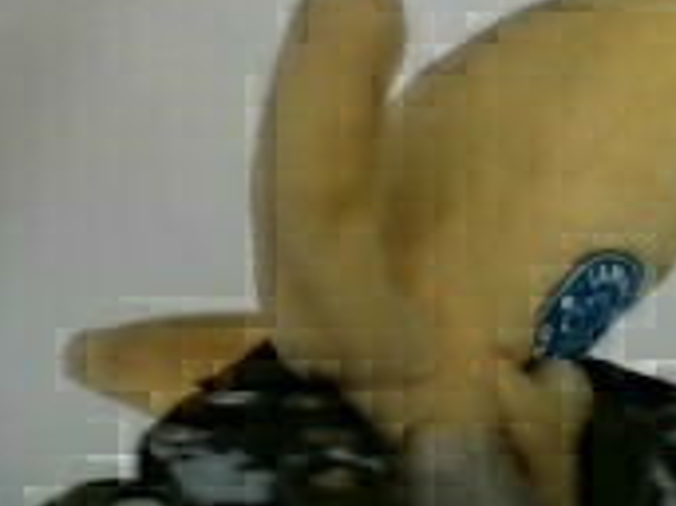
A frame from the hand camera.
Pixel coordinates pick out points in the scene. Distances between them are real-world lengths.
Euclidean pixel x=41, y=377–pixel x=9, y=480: 0.033 metres
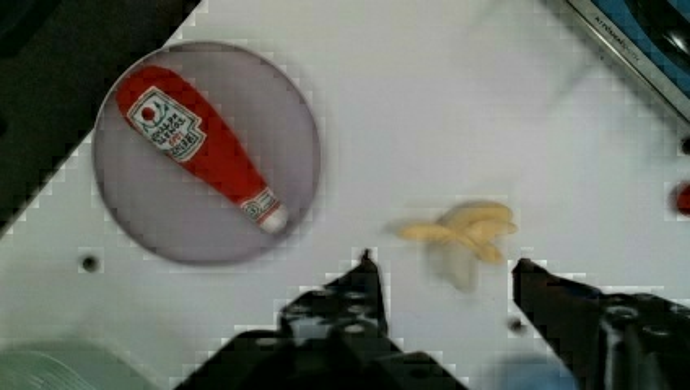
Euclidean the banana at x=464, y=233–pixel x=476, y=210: 0.027 metres
